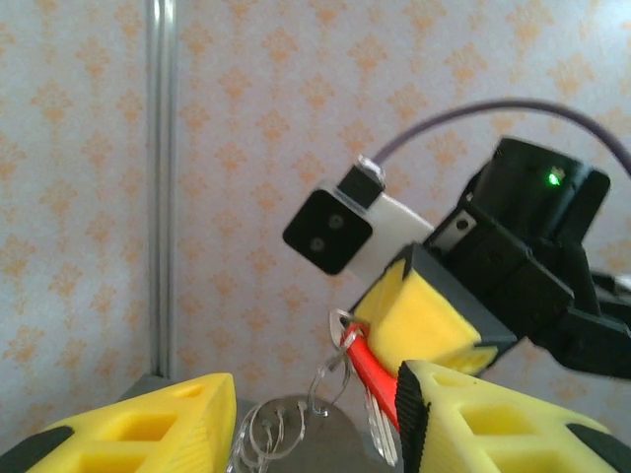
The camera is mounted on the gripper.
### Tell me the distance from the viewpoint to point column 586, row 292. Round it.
0.24 metres.

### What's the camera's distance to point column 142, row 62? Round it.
0.62 metres.

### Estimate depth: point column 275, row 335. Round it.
0.77 metres.

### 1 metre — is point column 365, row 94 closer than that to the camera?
Yes.

